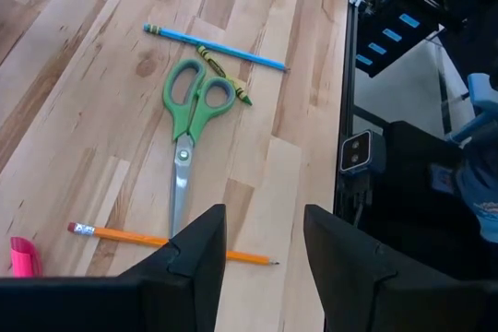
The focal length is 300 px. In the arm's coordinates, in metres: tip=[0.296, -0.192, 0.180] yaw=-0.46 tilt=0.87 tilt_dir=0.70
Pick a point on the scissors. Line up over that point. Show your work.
Scissors: at (190, 110)
Spot straight below the gripper: (166, 269)
Error right in the picture ≈ 0.006 m
Error up in the picture ≈ 0.157 m
Picture right, in the arm's axes = (cos(yaw), sin(yaw)) = (cos(-0.46), sin(-0.46)) = (0.896, -0.444)
Picture up, in the arm's axes = (-sin(yaw), cos(yaw)) = (0.444, 0.896)
Move = error right * picture right + error up * picture up = 0.006 * (0.896, -0.444) + 0.157 * (0.444, 0.896) = (0.075, 0.138) m
Target = tip + move = (0.296, -0.192) + (0.075, 0.138) = (0.371, -0.054) m
Length of the move = sqrt(0.075^2 + 0.138^2) = 0.157 m
Already lined up (within 0.02 m)? 0.157 >= 0.02, so no
